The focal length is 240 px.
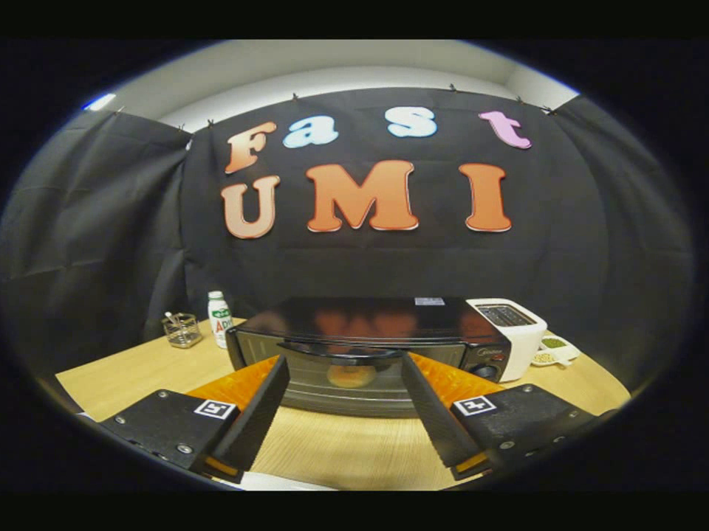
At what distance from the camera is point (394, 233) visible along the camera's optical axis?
837 mm

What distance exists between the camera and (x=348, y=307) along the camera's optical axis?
0.407 metres

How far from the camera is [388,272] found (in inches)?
34.01

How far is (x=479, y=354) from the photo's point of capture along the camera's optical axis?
0.709ft

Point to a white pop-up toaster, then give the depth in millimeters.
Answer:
(512, 332), 316 millimeters

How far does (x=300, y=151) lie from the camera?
854 millimetres

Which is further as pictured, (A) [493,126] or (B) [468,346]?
(A) [493,126]

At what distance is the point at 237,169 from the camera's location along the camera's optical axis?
0.925 m

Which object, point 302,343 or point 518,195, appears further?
point 518,195

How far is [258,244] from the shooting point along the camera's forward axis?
0.950m

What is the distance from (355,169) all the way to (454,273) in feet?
1.842

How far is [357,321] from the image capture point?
12.73 inches

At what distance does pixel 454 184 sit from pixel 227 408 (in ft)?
2.952

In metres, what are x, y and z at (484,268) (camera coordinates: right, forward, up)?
(0.471, 0.790, -0.009)

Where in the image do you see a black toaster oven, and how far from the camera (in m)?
(368,346), 0.243 m

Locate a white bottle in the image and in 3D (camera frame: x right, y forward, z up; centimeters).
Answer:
[220, 318], at (-34.5, 54.0, -15.6)

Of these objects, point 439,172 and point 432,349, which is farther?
point 439,172

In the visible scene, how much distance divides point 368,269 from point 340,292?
14.6 centimetres

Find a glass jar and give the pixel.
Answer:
(183,330)

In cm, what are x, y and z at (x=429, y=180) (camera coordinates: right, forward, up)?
(26.8, 78.2, 34.9)

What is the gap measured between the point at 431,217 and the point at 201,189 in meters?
1.039

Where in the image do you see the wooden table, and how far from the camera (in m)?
(338,450), 0.225 m
